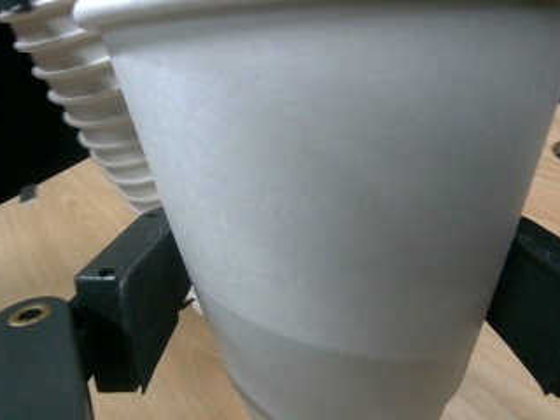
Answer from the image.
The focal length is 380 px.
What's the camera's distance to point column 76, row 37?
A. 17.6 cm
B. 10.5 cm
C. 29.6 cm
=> A
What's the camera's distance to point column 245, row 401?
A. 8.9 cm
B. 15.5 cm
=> A
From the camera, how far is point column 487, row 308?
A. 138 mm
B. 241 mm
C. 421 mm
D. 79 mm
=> D
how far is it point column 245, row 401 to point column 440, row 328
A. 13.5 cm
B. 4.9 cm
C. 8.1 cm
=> B
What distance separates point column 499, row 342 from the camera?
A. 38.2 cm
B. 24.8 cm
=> B
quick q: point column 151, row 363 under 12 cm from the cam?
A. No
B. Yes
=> B
